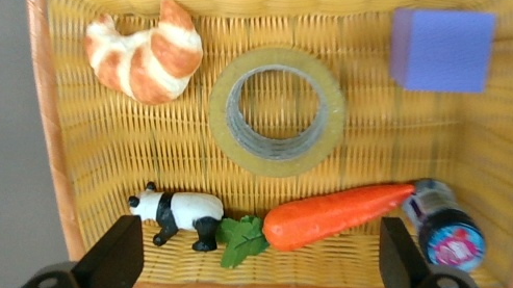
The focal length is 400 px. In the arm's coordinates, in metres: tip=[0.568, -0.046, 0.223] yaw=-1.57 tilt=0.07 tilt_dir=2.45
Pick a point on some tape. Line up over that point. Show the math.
Tape: at (265, 156)
Where the gripper would land: (286, 120)
Offset right in the image ≈ -0.016 m
Offset up in the image ≈ -0.022 m
Image right, in the arm's axes = (cos(yaw), sin(yaw)) = (cos(-1.57), sin(-1.57)) = (0.001, -1.000)
Image up, in the arm's axes = (-sin(yaw), cos(yaw)) = (1.000, 0.001)
Move = offset right * image right + offset up * image up = -0.016 * (0.001, -1.000) + (-0.022) * (1.000, 0.001) = (-0.022, 0.016) m
Goal = tip + move = (0.568, -0.046) + (-0.022, 0.016) = (0.546, -0.030) m
Length of the move = sqrt((-0.022)^2 + 0.016^2) = 0.027 m
Lined up to begin with (within 0.02 m)? 0.027 >= 0.02, so no
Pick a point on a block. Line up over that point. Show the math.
Block: at (441, 47)
Where the gripper would land: (286, 120)
Offset right in the image ≈ 0.120 m
Offset up in the image ≈ 0.071 m
Image right, in the arm's axes = (cos(yaw), sin(yaw)) = (cos(-1.57), sin(-1.57)) = (0.001, -1.000)
Image up, in the arm's axes = (-sin(yaw), cos(yaw)) = (1.000, 0.001)
Move = offset right * image right + offset up * image up = 0.120 * (0.001, -1.000) + 0.071 * (1.000, 0.001) = (0.071, -0.120) m
Goal = tip + move = (0.568, -0.046) + (0.071, -0.120) = (0.639, -0.166) m
Length of the move = sqrt(0.071^2 + (-0.120)^2) = 0.139 m
Lined up to begin with (within 0.02 m)? 0.139 >= 0.02, so no
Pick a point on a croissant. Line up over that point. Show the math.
Croissant: at (150, 63)
Where the gripper would land: (286, 120)
Offset right in the image ≈ -0.108 m
Offset up in the image ≈ 0.059 m
Image right, in the arm's axes = (cos(yaw), sin(yaw)) = (cos(-1.57), sin(-1.57)) = (0.001, -1.000)
Image up, in the arm's axes = (-sin(yaw), cos(yaw)) = (1.000, 0.001)
Move = offset right * image right + offset up * image up = -0.108 * (0.001, -1.000) + 0.059 * (1.000, 0.001) = (0.059, 0.108) m
Goal = tip + move = (0.568, -0.046) + (0.059, 0.108) = (0.627, 0.062) m
Length of the move = sqrt(0.059^2 + 0.108^2) = 0.123 m
Lined up to begin with (within 0.02 m)? 0.123 >= 0.02, so no
